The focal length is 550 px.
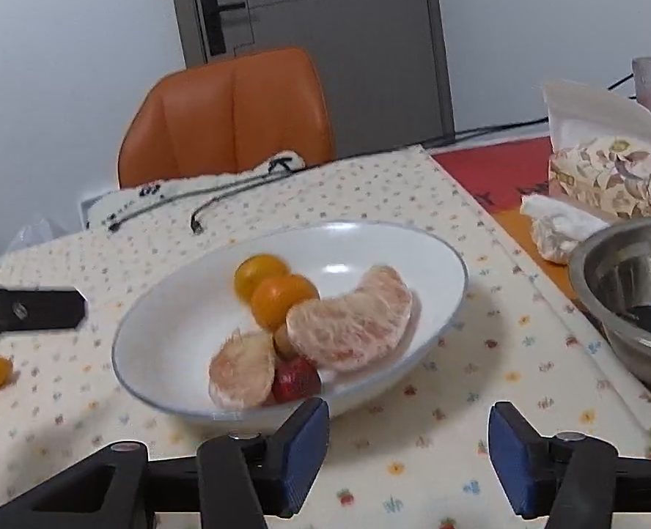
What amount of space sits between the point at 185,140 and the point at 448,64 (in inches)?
44.51

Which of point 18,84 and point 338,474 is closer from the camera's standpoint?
point 338,474

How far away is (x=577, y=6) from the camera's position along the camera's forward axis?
3.222ft

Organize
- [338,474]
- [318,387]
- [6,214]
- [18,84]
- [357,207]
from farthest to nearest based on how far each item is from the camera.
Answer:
1. [6,214]
2. [18,84]
3. [357,207]
4. [318,387]
5. [338,474]

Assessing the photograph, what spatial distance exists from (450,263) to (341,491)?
5.88 inches

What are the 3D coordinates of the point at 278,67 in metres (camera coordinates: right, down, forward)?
(-0.100, -0.389, 1.037)

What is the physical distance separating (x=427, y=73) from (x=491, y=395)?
1.815 m

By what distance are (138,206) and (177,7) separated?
39.55 inches

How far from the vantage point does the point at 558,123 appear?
41.3 cm

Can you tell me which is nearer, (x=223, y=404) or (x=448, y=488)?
(x=448, y=488)

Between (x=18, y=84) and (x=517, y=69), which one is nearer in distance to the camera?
(x=517, y=69)

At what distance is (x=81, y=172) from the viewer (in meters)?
1.841

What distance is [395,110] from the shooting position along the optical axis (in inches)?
75.57

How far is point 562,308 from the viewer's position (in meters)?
0.302

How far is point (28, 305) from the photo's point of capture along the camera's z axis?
205mm

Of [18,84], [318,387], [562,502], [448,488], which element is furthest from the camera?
[18,84]

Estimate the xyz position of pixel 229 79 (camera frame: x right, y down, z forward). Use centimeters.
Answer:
(-21.0, -38.5, 109.5)

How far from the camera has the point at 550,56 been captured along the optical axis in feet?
3.782

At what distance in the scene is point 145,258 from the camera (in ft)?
1.783

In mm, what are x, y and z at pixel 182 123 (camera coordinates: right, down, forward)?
(-305, -294, 1103)

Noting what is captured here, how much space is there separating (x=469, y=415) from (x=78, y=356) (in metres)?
0.288

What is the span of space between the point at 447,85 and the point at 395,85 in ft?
0.644

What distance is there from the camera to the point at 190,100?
1.099m
